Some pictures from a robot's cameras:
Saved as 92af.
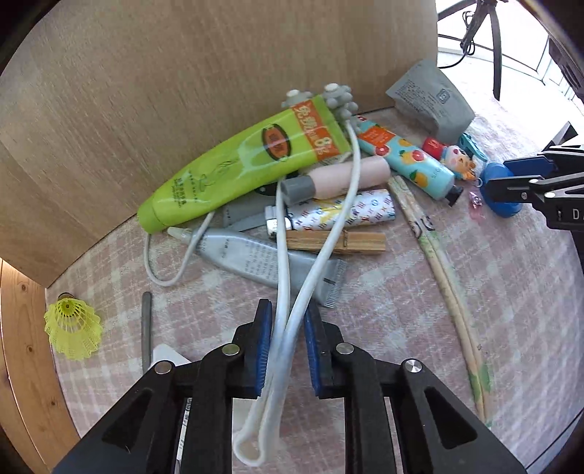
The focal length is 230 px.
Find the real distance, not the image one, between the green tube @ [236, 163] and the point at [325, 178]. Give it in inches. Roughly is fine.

about 2 inches

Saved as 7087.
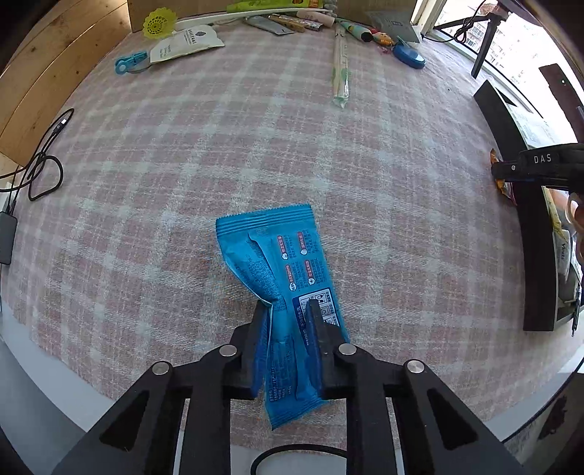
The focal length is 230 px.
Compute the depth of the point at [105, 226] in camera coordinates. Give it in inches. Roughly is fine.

about 5 inches

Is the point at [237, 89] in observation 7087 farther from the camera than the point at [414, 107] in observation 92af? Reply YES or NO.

YES

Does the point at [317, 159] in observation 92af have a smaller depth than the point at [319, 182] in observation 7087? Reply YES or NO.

YES

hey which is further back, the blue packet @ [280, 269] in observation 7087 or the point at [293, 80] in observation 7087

the point at [293, 80] in observation 7087

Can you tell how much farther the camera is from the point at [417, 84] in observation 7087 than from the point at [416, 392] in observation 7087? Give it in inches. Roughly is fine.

about 6 inches

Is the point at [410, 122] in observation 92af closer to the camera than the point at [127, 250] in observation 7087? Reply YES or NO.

NO

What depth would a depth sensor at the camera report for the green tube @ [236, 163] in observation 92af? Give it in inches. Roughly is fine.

about 5 inches

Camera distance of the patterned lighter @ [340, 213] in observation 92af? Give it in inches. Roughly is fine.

about 5 inches

